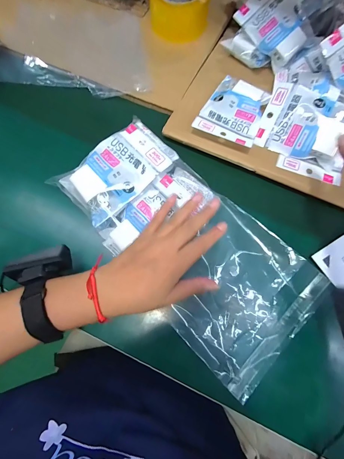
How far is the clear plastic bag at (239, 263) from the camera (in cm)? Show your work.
Edge pixels: (99, 142), (284, 349)
Actual span ≈ 38.5 cm
Span in the image = √((284 - 99)² + (349 - 142)²) = 278 px
Focal length ≈ 240 px
Depth = focal length × actual span / span in the image = 240 × 38.5 / 278 = 33.2 cm
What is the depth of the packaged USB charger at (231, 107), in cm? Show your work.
Edge pixels: (200, 111), (257, 132)
Actual span ≈ 10.2 cm
Span in the image = √((257 - 200)² + (132 - 111)²) = 61 px
Depth = focal length × actual span / span in the image = 240 × 10.2 / 61 = 40.1 cm
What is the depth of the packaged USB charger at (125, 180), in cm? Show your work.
Edge pixels: (80, 204), (155, 135)
Actual span ≈ 14.1 cm
Span in the image = √((155 - 80)² + (204 - 135)²) = 102 px
Depth = focal length × actual span / span in the image = 240 × 14.1 / 102 = 33.2 cm
